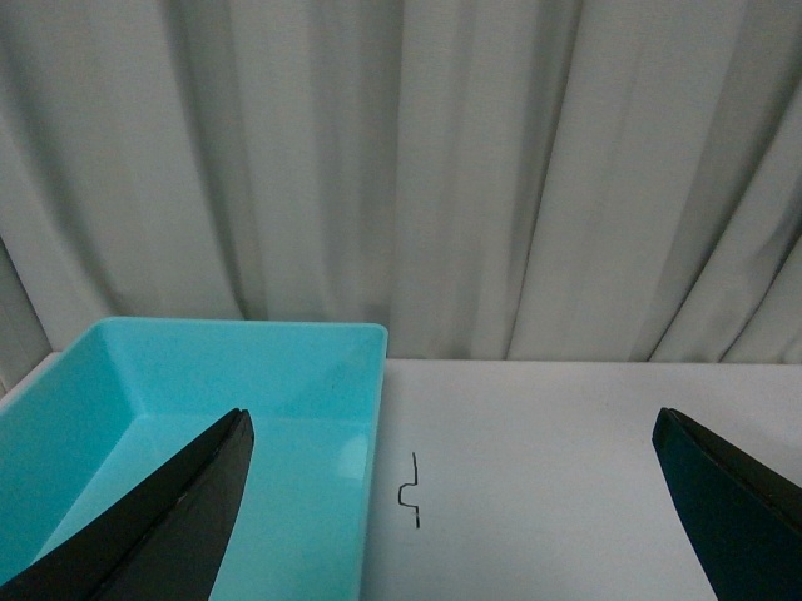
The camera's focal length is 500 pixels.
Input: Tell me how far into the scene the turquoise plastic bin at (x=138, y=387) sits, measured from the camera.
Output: 44.3 cm
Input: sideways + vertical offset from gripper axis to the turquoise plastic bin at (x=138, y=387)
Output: 24.2 cm left / 21.4 cm down
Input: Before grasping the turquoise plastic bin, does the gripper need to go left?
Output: yes
